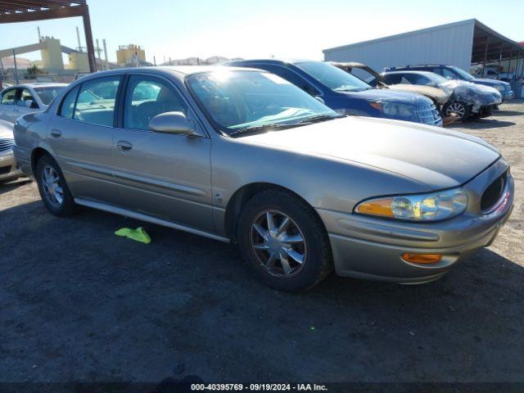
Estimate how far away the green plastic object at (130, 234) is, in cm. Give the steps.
Edge pixels: (115, 231), (151, 241)
Physical size ~ 36.9 cm
Apparent size = sqrt((151 - 115)**2 + (241 - 231)**2) = 37 px
Focal length ~ 420 px
Depth = focal length * physical size / apparent size = 420 * 36.9 / 37 = 418.9 cm
